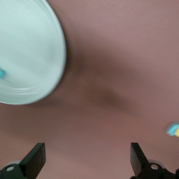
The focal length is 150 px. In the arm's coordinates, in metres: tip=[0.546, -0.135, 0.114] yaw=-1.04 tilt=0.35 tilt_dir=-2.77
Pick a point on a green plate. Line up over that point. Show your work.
Green plate: at (32, 48)
Going straight down, the gripper lands at: (95, 97)
Gap right in the picture ≈ -0.101 m
Gap up in the picture ≈ 0.091 m
Picture right, in the arm's axes = (cos(yaw), sin(yaw)) = (cos(-1.04), sin(-1.04)) = (0.506, -0.862)
Picture up, in the arm's axes = (-sin(yaw), cos(yaw)) = (0.862, 0.506)
Move = gap right × picture right + gap up × picture up = -0.101 × (0.506, -0.862) + 0.091 × (0.862, 0.506) = (0.027, 0.133) m
New position = tip + move = (0.546, -0.135) + (0.027, 0.133) = (0.573, -0.002) m
Distance to move = √(0.027² + 0.133²) = 0.136 m
Lined up already (within 0.02 m)? 0.136 ≥ 0.02, so no
